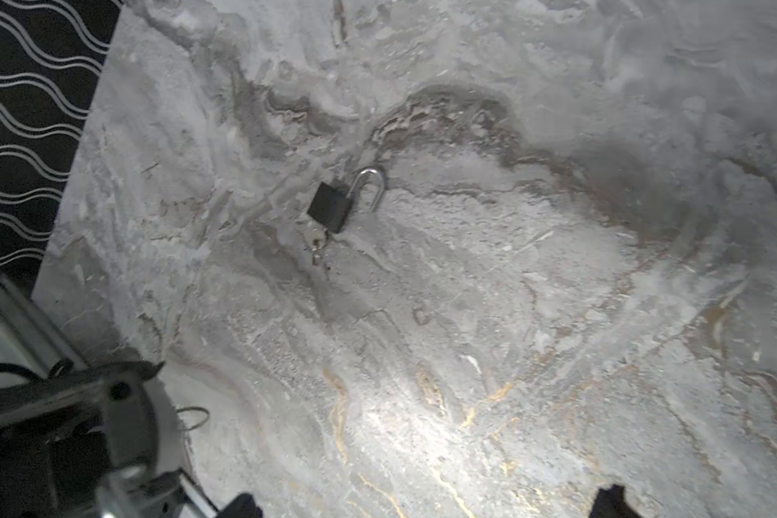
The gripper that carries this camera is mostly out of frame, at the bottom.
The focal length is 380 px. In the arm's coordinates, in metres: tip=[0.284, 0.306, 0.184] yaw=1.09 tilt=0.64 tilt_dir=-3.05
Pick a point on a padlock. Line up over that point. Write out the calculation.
Padlock: at (329, 207)
Where the gripper would land: (518, 393)
Gap right in the picture ~ -0.141 m
Gap up in the picture ~ 0.130 m
Picture right, in the arm's axes = (cos(yaw), sin(yaw)) = (cos(1.09), sin(1.09)) = (0.462, 0.887)
Picture up, in the arm's axes = (-sin(yaw), cos(yaw)) = (-0.887, 0.462)
Move = gap right * picture right + gap up * picture up = -0.141 * (0.462, 0.887) + 0.130 * (-0.887, 0.462) = (-0.180, -0.065) m
New position = tip + move = (0.284, 0.306) + (-0.180, -0.065) = (0.104, 0.241) m
Distance to move = sqrt((-0.180)**2 + (-0.065)**2) = 0.191 m
Lined up to begin with (within 0.02 m)? 0.191 >= 0.02, so no
